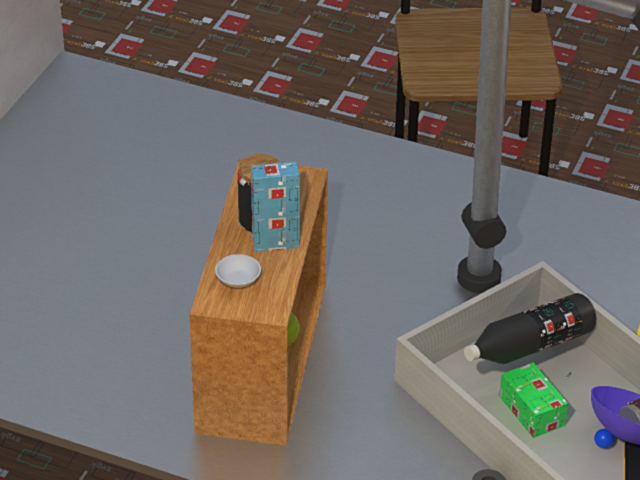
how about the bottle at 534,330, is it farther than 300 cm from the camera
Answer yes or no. yes
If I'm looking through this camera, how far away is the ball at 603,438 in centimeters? About 391 cm.
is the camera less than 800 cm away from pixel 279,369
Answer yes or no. yes
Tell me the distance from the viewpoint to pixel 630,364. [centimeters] The depth is 405 cm.
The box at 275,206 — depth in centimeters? 381 cm or so.
